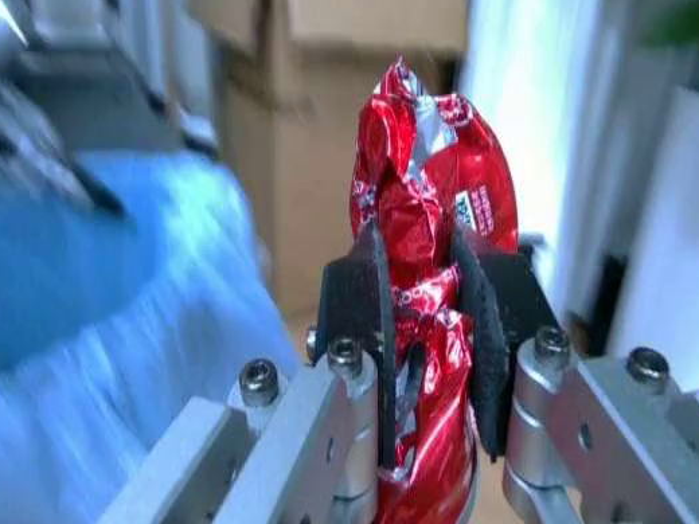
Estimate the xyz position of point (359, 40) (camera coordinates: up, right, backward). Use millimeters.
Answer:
(260, 16, -678)

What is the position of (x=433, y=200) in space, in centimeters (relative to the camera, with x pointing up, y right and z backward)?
(1.4, 2.6, -13.2)

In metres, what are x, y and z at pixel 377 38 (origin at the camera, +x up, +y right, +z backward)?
(0.268, 0.045, -0.690)

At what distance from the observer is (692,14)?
444 mm

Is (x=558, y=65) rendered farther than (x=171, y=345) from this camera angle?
Yes

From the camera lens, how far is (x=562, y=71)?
24.97 inches

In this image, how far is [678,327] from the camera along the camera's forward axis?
493 millimetres

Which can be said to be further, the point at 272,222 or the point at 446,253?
the point at 272,222

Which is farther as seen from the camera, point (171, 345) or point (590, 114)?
point (590, 114)

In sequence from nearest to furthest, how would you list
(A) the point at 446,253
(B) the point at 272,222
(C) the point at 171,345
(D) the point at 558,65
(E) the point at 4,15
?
1. (A) the point at 446,253
2. (C) the point at 171,345
3. (E) the point at 4,15
4. (D) the point at 558,65
5. (B) the point at 272,222

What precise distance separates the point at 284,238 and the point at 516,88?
440 mm

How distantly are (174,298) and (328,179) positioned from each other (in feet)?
1.848

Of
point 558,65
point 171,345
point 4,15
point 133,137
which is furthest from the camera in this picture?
point 133,137

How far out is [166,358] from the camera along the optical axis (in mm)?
246

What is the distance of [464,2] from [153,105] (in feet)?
5.002

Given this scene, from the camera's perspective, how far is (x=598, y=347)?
2.829 feet

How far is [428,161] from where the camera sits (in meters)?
0.136

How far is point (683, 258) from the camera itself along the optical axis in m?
0.487

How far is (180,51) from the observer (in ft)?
4.715

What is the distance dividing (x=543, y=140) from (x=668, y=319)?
0.876ft

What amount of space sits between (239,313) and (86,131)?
162.3 centimetres

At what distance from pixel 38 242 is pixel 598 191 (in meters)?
0.823

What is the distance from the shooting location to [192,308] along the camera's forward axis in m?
0.264
